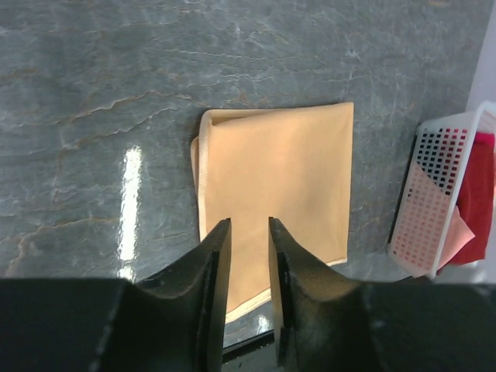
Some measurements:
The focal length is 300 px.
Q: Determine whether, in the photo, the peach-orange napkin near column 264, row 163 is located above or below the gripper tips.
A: above
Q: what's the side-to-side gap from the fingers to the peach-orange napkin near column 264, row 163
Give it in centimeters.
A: right 1.6
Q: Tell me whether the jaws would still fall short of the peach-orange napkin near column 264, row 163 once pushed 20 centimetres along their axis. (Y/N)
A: N
